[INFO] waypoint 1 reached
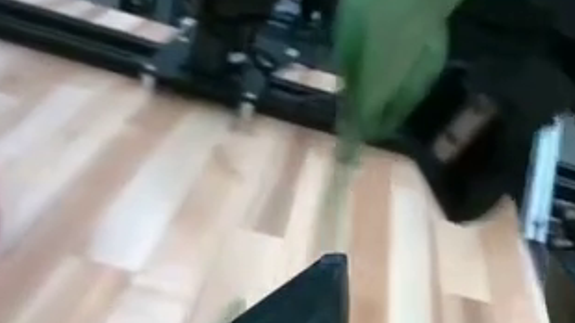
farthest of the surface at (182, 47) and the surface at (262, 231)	surface at (182, 47)
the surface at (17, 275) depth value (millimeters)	406
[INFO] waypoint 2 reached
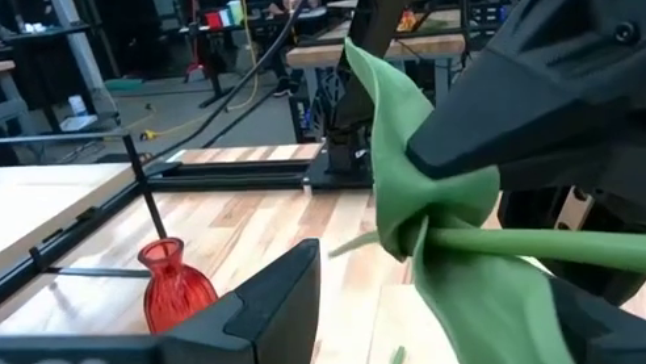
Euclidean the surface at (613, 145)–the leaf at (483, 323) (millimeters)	60
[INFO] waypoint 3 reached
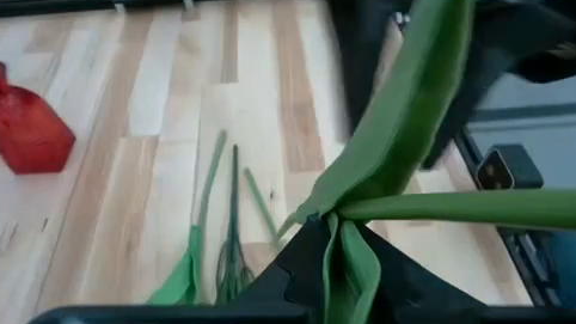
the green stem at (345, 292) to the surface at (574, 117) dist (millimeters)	2013
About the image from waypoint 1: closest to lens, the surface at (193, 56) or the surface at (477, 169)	surface at (477, 169)
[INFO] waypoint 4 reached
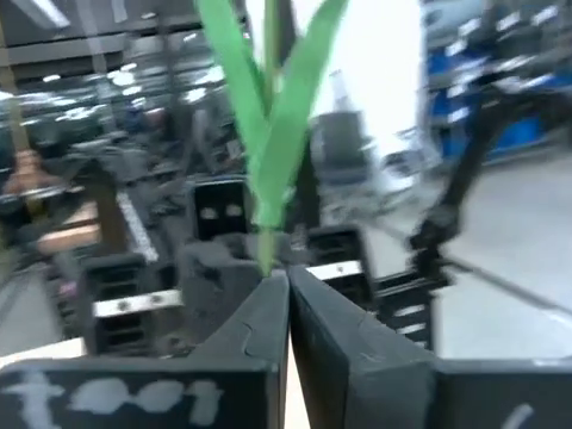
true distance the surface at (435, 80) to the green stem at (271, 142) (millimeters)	4650
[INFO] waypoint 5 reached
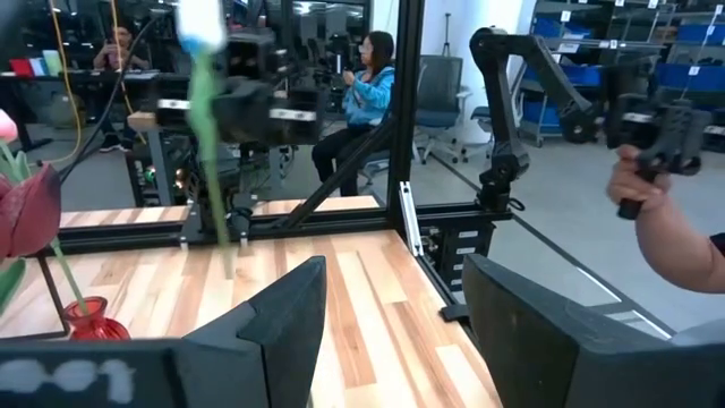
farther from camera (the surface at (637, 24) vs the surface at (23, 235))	surface at (637, 24)
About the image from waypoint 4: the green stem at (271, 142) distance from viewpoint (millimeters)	130
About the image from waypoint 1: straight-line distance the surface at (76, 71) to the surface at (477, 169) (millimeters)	538
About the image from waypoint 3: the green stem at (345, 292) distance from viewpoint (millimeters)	89
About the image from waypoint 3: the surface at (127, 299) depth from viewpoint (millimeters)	317
